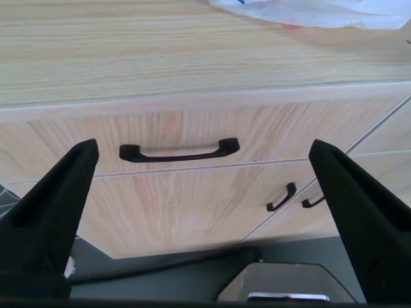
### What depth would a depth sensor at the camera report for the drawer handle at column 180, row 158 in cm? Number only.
29.4

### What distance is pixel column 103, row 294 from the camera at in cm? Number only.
92.5

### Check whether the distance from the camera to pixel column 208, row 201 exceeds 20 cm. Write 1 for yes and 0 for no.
1

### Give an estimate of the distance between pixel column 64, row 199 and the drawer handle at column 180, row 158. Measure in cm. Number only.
20.4

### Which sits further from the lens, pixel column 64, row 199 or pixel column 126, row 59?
pixel column 126, row 59

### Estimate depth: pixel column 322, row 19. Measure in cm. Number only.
26.1

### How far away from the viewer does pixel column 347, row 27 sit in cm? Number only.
28.9

